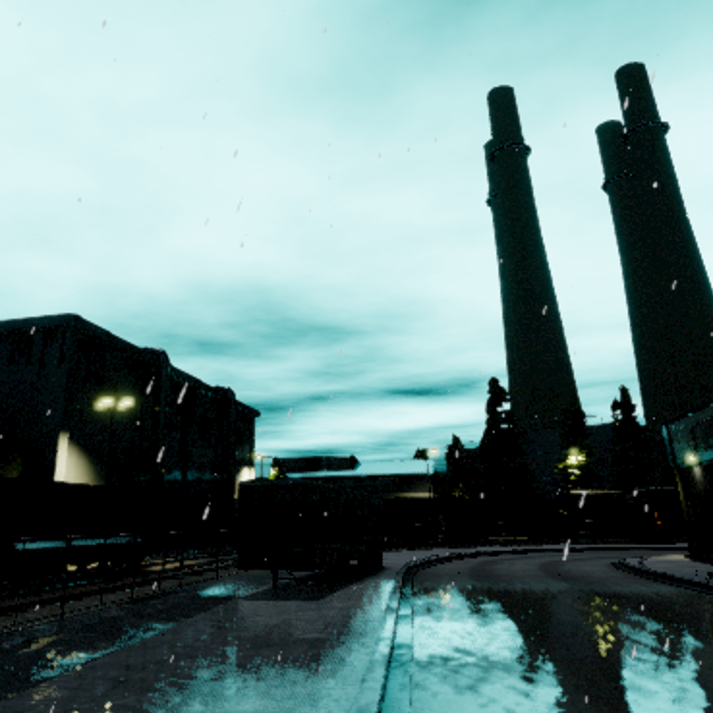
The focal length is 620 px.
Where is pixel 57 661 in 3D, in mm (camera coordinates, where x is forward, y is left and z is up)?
(12955, 6433, -6483)

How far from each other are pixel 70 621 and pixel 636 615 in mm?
16155

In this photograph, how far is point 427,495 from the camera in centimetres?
7622

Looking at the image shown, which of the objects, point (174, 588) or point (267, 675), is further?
point (174, 588)

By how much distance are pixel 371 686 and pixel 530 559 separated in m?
38.7

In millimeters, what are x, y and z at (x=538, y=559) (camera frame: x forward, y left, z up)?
(45912, -11913, -13822)

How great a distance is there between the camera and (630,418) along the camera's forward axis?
77.7 m

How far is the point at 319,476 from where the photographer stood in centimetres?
7831

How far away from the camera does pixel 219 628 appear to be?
15045 mm

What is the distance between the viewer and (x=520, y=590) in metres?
26.5

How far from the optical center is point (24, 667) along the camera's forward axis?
39.9 ft

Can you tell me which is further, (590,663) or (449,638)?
(449,638)

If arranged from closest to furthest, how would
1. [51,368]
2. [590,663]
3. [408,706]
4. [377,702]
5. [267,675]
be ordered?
1. [377,702]
2. [408,706]
3. [267,675]
4. [590,663]
5. [51,368]

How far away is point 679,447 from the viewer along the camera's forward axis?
4029 cm

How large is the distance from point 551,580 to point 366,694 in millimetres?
23322

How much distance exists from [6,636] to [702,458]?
1374 inches

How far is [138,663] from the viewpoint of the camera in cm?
1127

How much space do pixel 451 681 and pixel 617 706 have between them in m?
2.64

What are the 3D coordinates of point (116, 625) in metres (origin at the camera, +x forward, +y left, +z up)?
(16.89, 6.69, -7.37)

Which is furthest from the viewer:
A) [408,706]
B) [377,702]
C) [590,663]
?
[590,663]

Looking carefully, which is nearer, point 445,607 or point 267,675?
point 267,675

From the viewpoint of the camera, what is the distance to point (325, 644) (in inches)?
525

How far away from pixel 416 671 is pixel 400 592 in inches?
474
